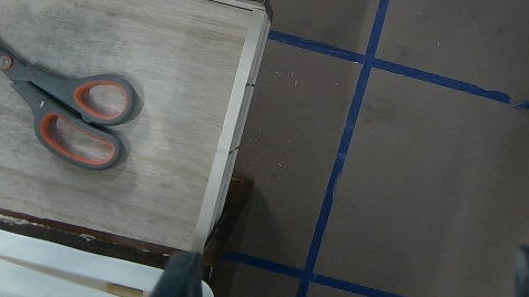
| the handle at [88, 146] distance from viewpoint | 0.416 m |
| the handle at [88, 146] lateral position vs fingertips | 0.198 m left |
